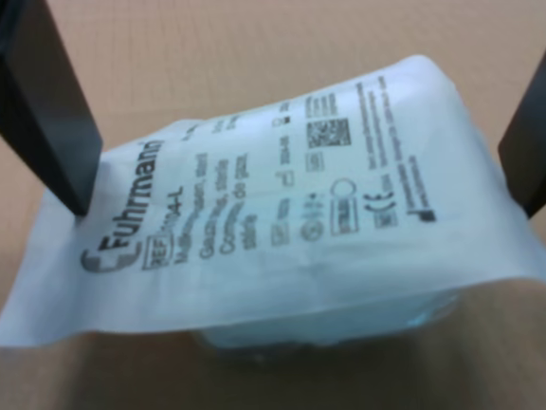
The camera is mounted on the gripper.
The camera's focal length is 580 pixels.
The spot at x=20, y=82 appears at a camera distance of 0.087 meters.
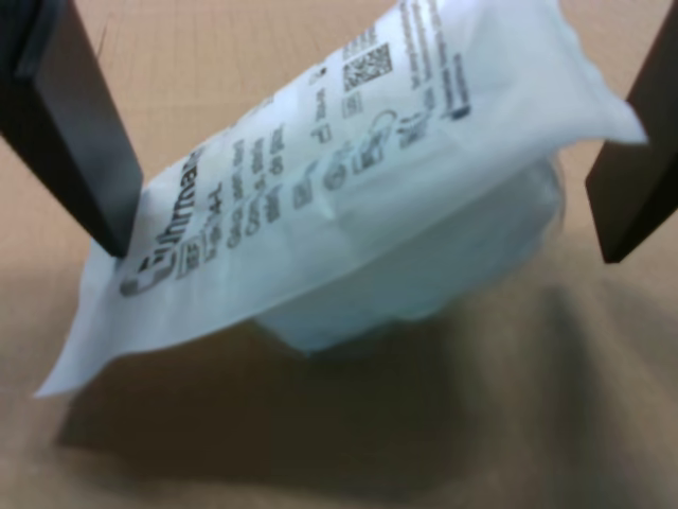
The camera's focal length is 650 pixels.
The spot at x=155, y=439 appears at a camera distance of 0.099 meters.
